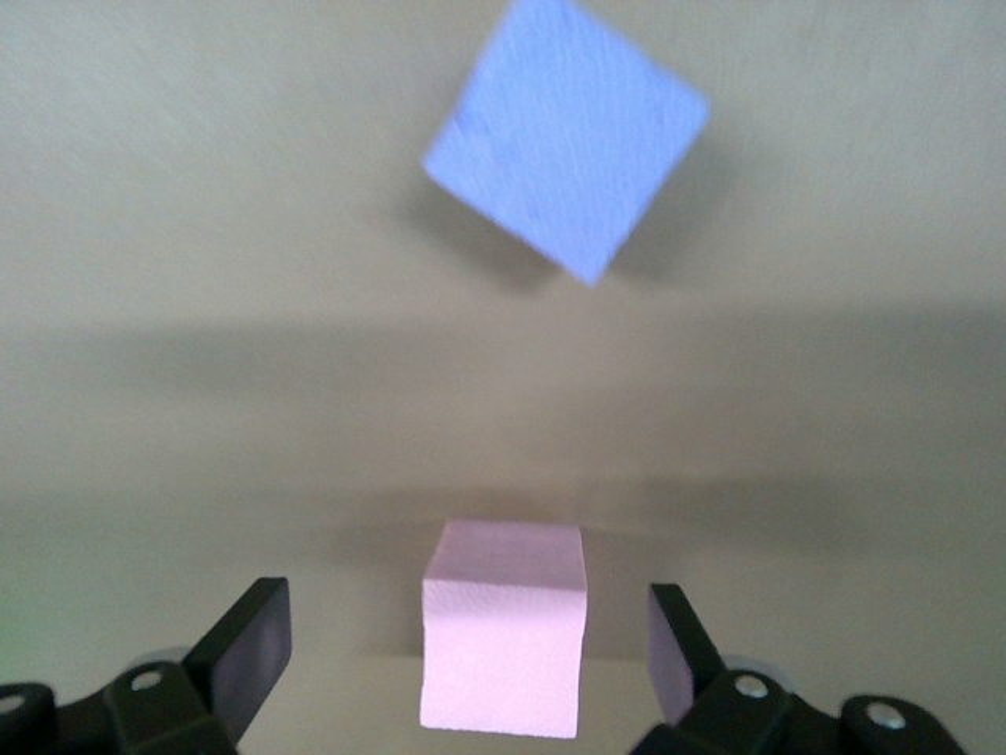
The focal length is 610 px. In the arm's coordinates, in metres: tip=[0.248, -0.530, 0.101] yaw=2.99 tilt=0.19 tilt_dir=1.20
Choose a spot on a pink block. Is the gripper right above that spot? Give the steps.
Pink block: at (505, 582)
Where the gripper would land: (494, 457)
Gap right in the image ≈ 0.006 m
Gap up in the image ≈ -0.026 m
Image right, in the arm's axes = (cos(yaw), sin(yaw)) = (cos(2.99), sin(2.99)) = (-0.989, 0.151)
Image up, in the arm's axes = (-sin(yaw), cos(yaw)) = (-0.151, -0.989)
Move = gap right × image right + gap up × image up = 0.006 × (-0.989, 0.151) + (-0.026) × (-0.151, -0.989) = (-0.002, 0.027) m
New position = tip + move = (0.248, -0.530) + (-0.002, 0.027) = (0.246, -0.503) m
Length of the move = √((-0.002)² + 0.027²) = 0.027 m
Lined up (within 0.02 m)? 0.027 ≥ 0.02, so no
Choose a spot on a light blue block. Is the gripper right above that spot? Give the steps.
Light blue block: at (568, 129)
Where the gripper would land: (494, 457)
Gap right in the image ≈ 0.027 m
Gap up in the image ≈ 0.127 m
Image right, in the arm's axes = (cos(yaw), sin(yaw)) = (cos(2.99), sin(2.99)) = (-0.989, 0.151)
Image up, in the arm's axes = (-sin(yaw), cos(yaw)) = (-0.151, -0.989)
Move = gap right × image right + gap up × image up = 0.027 × (-0.989, 0.151) + 0.127 × (-0.151, -0.989) = (-0.046, -0.122) m
New position = tip + move = (0.248, -0.530) + (-0.046, -0.122) = (0.202, -0.652) m
Length of the move = √((-0.046)² + (-0.122)²) = 0.130 m
Lined up (within 0.02 m)? 0.130 ≥ 0.02, so no
